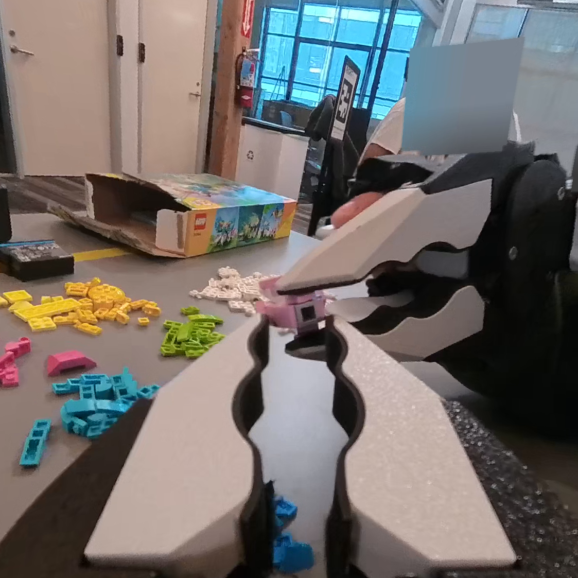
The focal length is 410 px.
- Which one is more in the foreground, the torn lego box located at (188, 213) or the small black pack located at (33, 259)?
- the small black pack
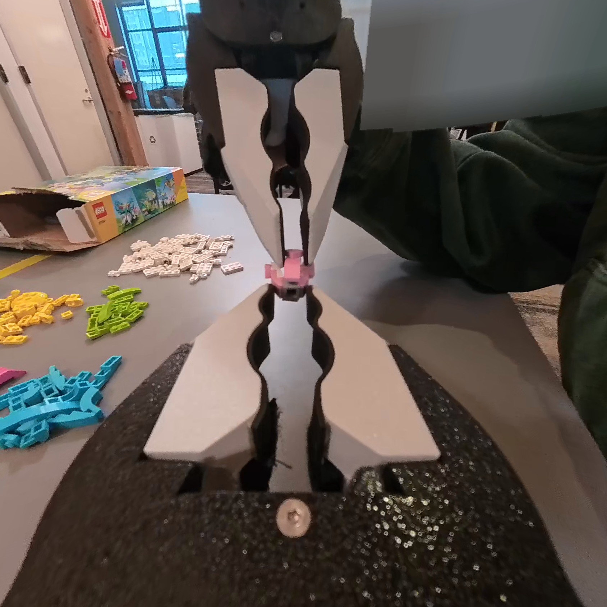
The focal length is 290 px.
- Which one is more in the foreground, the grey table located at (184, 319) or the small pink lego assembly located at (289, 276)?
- the small pink lego assembly
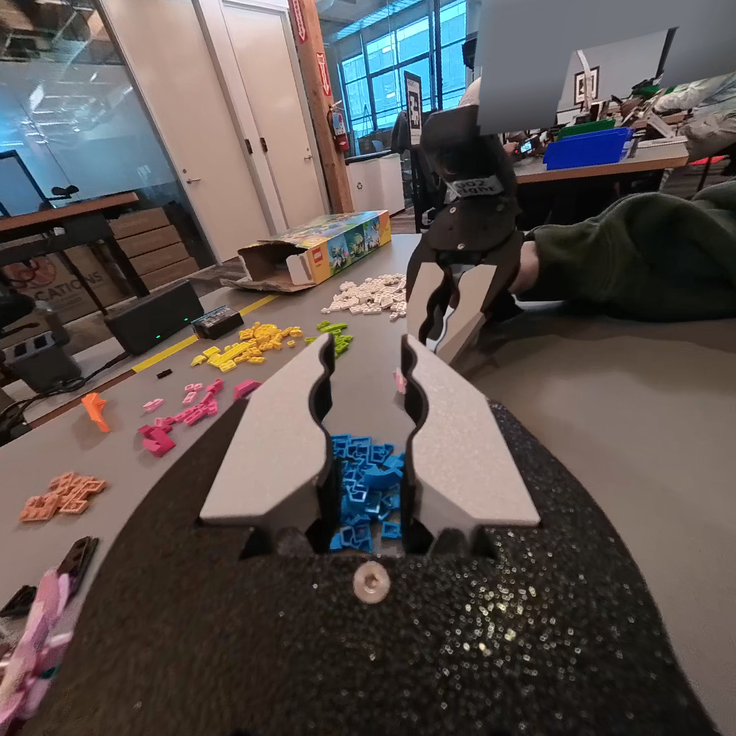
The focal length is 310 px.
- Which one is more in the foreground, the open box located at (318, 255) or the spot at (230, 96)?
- the open box located at (318, 255)
